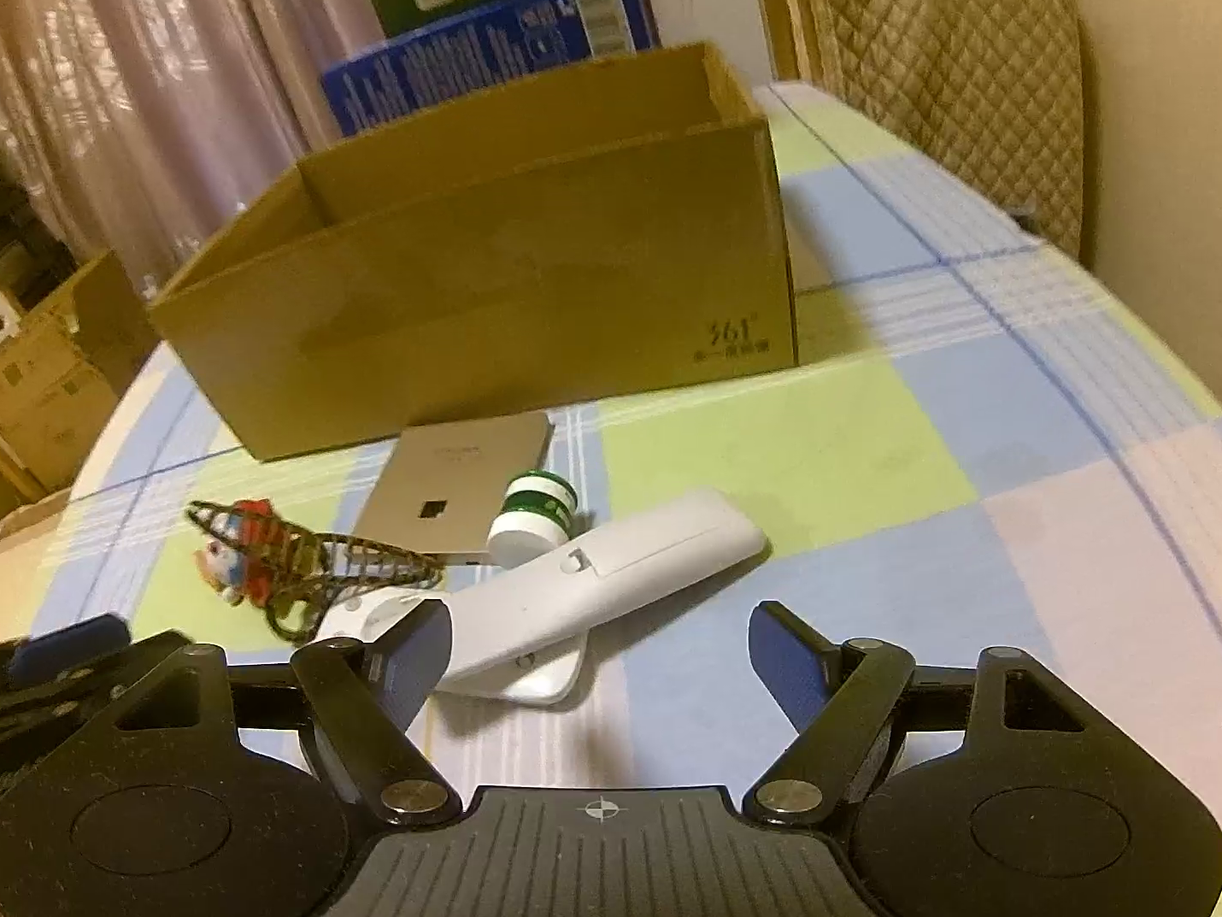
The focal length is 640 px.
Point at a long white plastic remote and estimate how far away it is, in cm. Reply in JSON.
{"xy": [533, 614], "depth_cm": 21.2}
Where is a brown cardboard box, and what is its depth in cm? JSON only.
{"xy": [63, 371], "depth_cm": 91.4}
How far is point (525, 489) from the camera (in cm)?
25.6
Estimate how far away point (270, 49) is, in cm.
113.1
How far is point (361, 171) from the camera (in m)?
0.439
